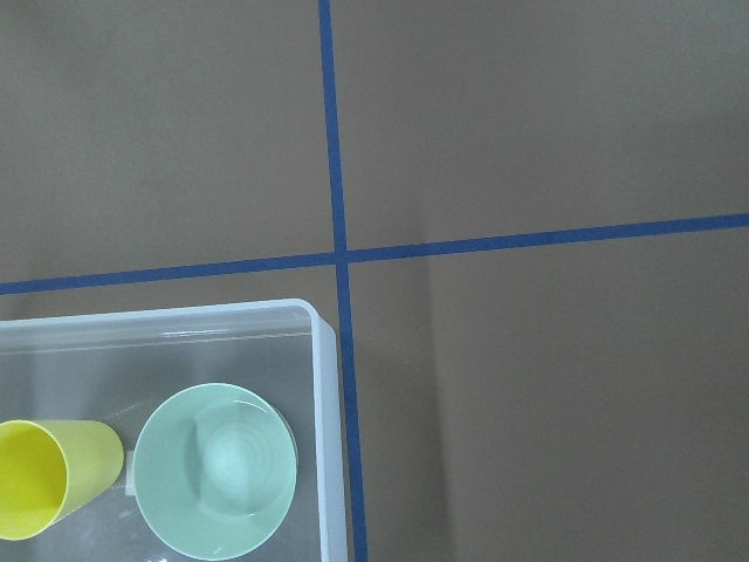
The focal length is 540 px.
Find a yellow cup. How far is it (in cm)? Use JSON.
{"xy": [42, 486], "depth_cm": 41.4}
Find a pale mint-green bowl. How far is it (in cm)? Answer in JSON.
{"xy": [214, 461], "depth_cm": 43.0}
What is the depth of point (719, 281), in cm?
40.0
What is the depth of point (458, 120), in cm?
43.9
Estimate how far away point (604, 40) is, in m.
0.432
